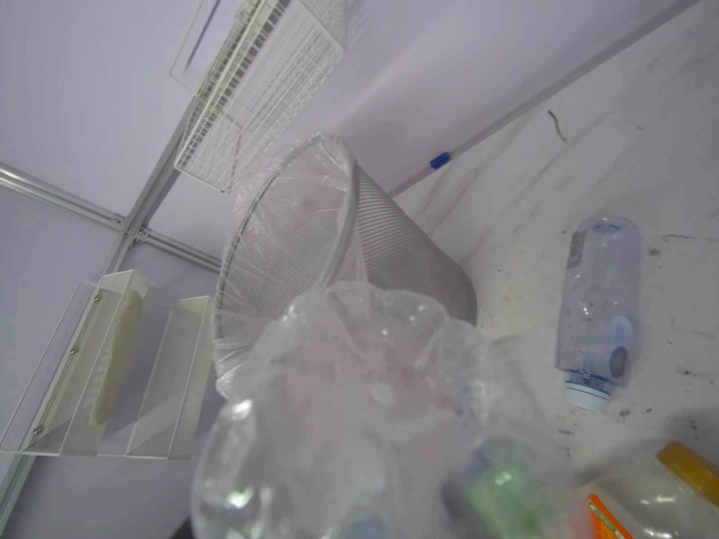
Work out how far point <376, 232> is from the camera's viewpoint. In centimeters, please. Answer: approximately 28.1 cm
What's the camera's distance to point <9, 429>, in centimeters? Answer: approximately 50.0 cm
More than 30 cm between the camera and point <501, 332>? Answer yes or no. Answer: yes
Which is closer: point <633, 390>, point <152, 516>? Answer: point <633, 390>
Report the depth value at point <134, 515>. In centimeters, please. Answer: approximately 59.4 cm
Looking at this photo, what's the depth of point <169, 73>, in centimeters? Answer: approximately 44.8 cm
how far is point <9, 429> from point <633, 390> in real life
In centimeters, please. Answer: approximately 93.6 cm
